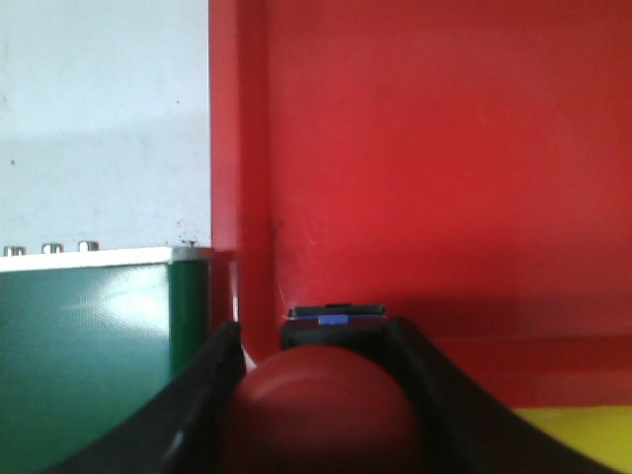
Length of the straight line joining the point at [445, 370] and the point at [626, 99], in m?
Approximately 0.223 m
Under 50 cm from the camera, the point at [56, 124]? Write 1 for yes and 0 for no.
1
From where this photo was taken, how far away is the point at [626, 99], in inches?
Approximately 9.6 in
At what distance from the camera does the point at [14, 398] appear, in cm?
Approximately 16.6 cm
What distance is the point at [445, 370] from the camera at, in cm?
Approximately 8.7 cm
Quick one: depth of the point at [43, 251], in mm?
Approximately 243 mm
